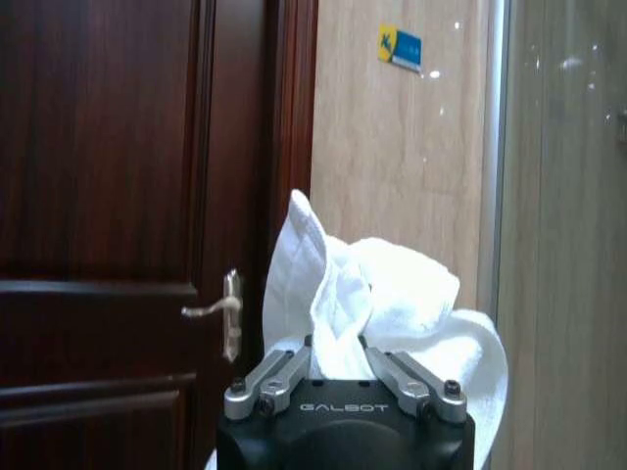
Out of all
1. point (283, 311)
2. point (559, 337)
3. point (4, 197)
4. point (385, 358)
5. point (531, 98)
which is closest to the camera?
point (385, 358)

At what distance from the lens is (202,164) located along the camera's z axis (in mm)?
662

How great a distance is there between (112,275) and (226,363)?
0.259 metres

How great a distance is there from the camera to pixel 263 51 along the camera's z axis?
0.703m

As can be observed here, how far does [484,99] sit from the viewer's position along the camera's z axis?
0.864 metres

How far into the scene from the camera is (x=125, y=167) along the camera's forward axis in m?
0.607

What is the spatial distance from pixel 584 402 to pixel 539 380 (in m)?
0.224

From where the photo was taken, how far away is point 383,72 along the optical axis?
73.4 cm

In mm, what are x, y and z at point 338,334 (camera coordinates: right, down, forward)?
(12, 42, 181)

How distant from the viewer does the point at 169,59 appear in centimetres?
63.5

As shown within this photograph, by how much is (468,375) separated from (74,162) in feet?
2.203

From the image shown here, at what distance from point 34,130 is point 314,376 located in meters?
0.652

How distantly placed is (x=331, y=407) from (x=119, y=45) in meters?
0.686

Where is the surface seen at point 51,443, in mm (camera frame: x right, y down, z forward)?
(-475, 278, 565)

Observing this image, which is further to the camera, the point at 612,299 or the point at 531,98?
the point at 612,299

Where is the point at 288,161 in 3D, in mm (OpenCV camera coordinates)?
(-57, -110, 626)

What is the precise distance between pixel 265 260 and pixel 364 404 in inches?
21.37

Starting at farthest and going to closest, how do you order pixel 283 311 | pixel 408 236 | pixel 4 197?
pixel 408 236, pixel 4 197, pixel 283 311

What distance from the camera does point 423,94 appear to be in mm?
780

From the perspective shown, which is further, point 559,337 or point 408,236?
point 559,337

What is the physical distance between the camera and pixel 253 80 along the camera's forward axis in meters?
0.700

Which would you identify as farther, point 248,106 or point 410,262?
point 248,106

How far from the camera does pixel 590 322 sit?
1074 millimetres
